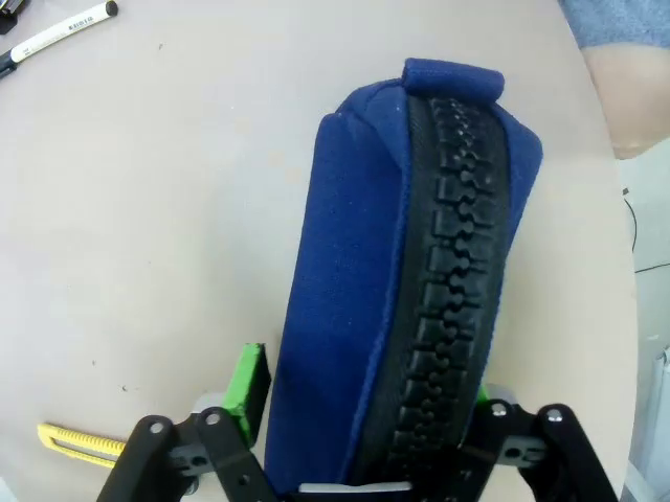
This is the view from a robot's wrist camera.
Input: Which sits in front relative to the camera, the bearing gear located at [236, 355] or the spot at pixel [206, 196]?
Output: Not visible.
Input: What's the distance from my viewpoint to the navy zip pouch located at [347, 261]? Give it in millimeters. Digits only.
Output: 106
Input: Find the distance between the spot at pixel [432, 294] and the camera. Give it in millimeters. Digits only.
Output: 83
